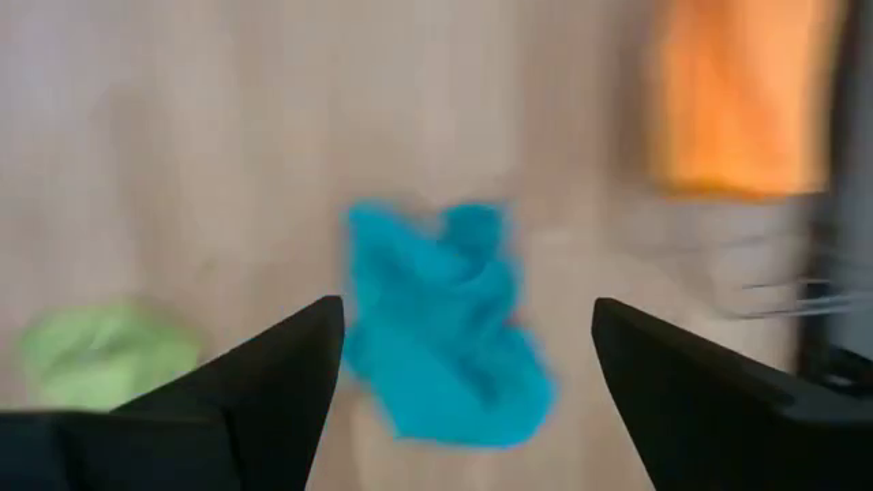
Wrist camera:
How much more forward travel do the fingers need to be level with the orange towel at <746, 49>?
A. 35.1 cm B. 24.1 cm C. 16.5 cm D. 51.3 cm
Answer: C.
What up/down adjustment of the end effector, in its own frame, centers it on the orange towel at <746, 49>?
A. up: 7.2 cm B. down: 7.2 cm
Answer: A.
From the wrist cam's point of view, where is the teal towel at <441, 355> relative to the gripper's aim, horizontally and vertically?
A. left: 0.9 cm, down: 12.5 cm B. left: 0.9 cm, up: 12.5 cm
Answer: A.
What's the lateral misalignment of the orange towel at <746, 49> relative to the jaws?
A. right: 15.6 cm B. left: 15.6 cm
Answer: A.
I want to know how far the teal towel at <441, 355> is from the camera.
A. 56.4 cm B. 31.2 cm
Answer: B.
